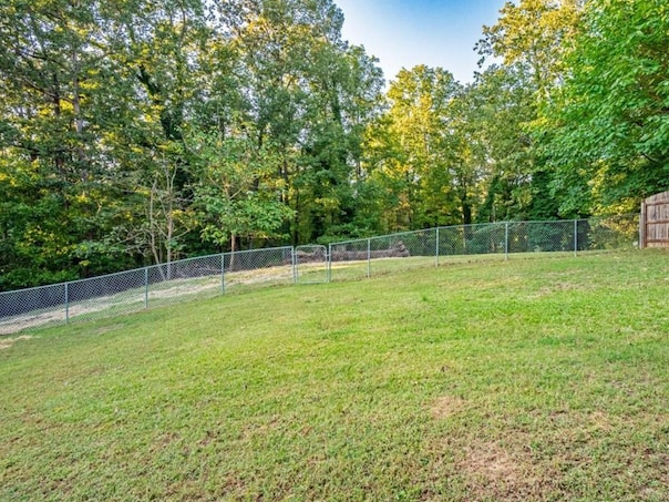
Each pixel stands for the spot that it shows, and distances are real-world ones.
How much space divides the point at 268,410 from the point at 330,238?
721 inches

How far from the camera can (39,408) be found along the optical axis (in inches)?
142

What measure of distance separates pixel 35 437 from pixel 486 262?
10.5 m

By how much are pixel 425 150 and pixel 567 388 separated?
26012mm

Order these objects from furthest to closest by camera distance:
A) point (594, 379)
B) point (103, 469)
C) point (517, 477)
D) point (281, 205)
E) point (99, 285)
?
point (281, 205)
point (99, 285)
point (594, 379)
point (103, 469)
point (517, 477)

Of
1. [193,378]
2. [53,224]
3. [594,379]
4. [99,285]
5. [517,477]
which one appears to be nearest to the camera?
[517,477]

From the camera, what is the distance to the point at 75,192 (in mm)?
13976

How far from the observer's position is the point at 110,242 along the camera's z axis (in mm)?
14431

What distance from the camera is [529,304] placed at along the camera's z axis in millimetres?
5398

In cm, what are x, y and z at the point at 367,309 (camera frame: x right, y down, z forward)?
(59, 106, 619)

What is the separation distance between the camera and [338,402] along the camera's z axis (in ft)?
9.93

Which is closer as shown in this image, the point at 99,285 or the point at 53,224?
the point at 99,285

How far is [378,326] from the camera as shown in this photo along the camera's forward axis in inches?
201

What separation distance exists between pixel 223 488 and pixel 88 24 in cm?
1907

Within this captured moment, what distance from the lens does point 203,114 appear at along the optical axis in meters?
17.7

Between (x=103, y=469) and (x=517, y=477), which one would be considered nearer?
(x=517, y=477)

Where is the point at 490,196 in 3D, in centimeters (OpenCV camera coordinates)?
(1041, -364, 2303)

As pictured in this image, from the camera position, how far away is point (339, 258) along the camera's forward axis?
14930 millimetres

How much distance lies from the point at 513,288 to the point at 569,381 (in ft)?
12.6

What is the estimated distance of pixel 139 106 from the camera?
15879 millimetres

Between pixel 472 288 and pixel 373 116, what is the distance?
19.7 metres

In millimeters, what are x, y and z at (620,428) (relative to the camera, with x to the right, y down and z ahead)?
(1905, 1180, 2314)

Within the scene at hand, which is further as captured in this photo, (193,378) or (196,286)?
(196,286)
